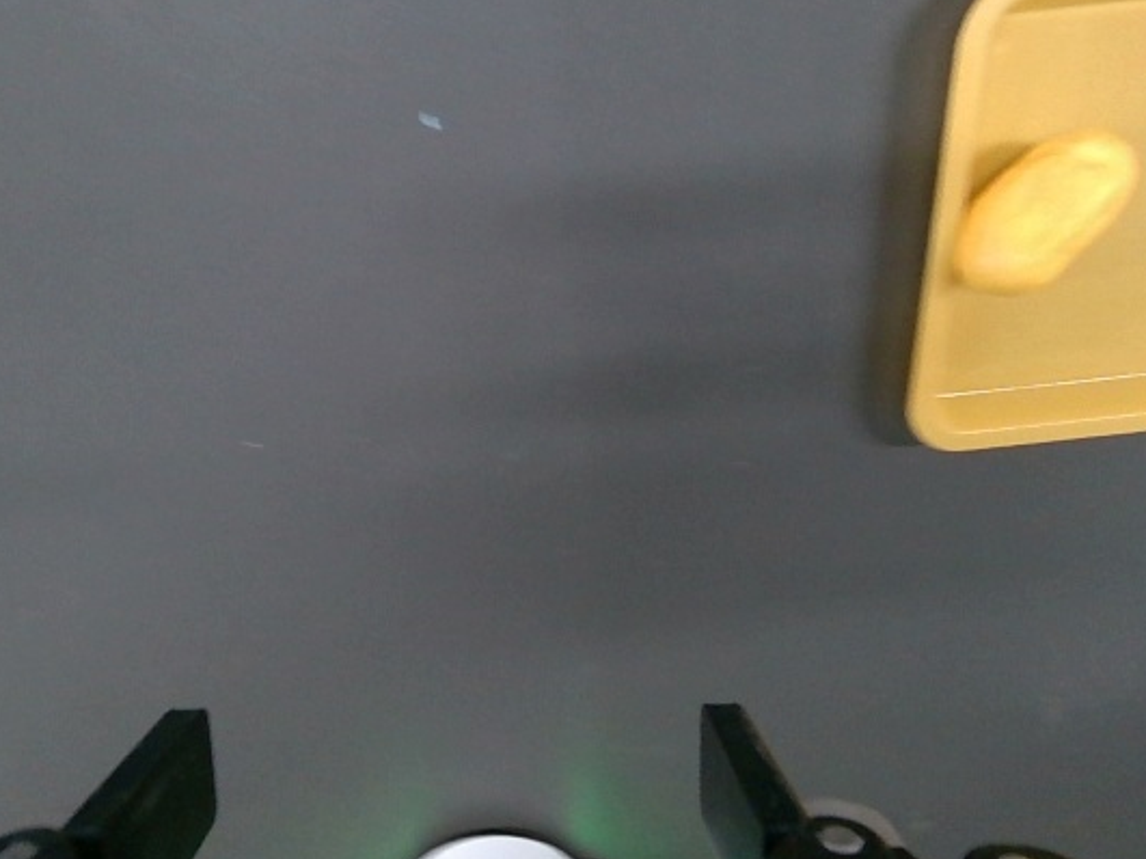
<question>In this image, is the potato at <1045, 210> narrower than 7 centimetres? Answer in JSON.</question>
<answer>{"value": true}</answer>
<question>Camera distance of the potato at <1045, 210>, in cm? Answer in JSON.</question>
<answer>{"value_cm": 40.8}</answer>
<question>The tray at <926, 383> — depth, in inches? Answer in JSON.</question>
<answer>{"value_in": 19.1}</answer>
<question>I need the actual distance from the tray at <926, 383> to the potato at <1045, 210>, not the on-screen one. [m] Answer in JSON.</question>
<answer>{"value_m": 0.112}</answer>
